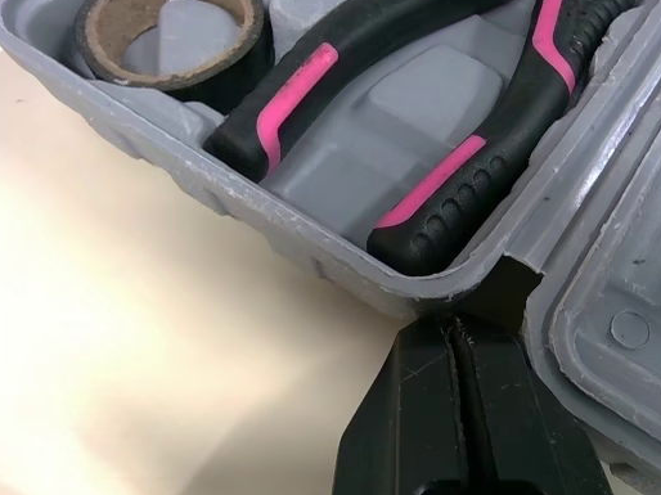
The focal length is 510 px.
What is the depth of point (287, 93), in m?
0.098
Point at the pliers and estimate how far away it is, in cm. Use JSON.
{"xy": [419, 237], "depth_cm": 8.6}
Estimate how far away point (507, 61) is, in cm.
12.5
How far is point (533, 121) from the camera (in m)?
0.099
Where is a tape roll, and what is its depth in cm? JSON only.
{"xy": [120, 12], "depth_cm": 11.4}
